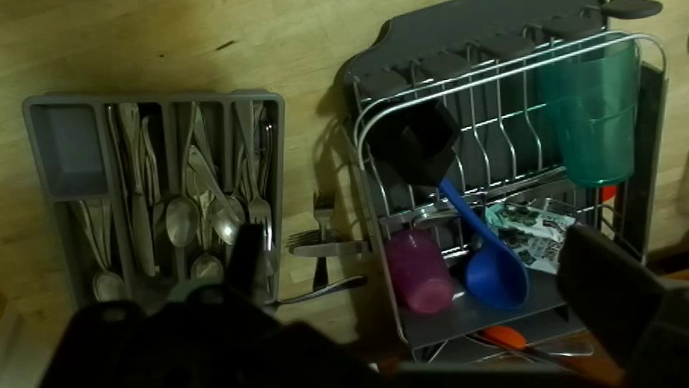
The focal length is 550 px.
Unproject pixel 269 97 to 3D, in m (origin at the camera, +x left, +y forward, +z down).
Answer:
(0.081, 0.580, -0.103)

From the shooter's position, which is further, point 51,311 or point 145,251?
point 51,311

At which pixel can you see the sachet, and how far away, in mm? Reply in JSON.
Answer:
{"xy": [531, 235], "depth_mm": 662}

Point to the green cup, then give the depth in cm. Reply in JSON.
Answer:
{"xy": [598, 114], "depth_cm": 54.6}

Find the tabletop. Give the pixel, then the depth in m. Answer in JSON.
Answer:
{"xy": [123, 10], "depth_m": 0.523}

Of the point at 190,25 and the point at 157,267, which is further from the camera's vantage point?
the point at 157,267

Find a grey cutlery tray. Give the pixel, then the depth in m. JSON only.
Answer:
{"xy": [66, 146], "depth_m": 0.578}

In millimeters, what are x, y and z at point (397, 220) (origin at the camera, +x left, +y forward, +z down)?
(-63, 676, 33)

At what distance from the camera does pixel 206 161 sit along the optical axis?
608 mm

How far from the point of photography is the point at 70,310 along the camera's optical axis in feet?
2.34

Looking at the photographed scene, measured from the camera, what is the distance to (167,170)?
623mm

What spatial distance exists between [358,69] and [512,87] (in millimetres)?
178

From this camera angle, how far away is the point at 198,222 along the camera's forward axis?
2.079 feet

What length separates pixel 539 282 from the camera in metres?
0.70

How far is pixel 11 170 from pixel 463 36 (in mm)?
516

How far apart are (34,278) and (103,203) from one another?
0.16 metres

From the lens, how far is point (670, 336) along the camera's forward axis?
0.10 m

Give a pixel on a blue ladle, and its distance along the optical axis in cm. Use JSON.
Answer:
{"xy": [496, 279], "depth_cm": 69.8}

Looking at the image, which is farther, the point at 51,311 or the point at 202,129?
the point at 51,311

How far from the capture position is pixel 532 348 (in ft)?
2.21

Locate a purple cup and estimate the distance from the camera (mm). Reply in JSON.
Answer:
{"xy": [419, 279], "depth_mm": 640}

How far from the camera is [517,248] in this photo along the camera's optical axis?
68.9 cm

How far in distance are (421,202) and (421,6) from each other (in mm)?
233
